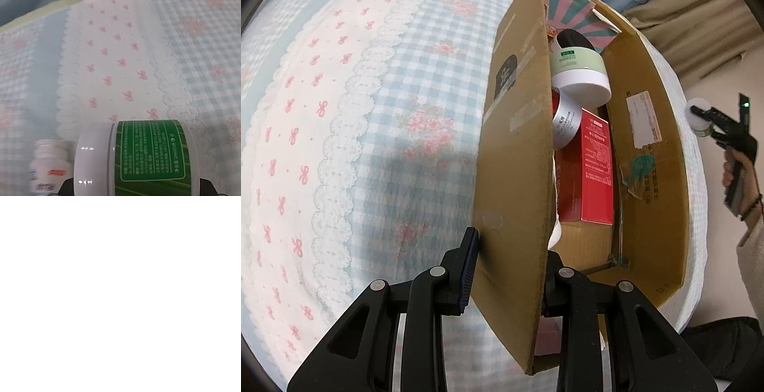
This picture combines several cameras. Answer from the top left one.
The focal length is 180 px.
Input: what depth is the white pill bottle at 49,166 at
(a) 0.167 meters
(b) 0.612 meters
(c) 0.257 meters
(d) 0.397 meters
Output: a
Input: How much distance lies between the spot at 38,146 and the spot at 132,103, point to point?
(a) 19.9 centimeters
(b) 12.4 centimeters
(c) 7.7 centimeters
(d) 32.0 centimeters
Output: b
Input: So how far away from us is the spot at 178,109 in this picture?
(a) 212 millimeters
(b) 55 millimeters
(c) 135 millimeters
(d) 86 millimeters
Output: a
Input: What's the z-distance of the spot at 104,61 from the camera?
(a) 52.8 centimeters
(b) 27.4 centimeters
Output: b
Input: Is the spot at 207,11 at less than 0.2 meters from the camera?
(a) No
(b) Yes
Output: a
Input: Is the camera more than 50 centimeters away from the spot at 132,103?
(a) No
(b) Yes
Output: a
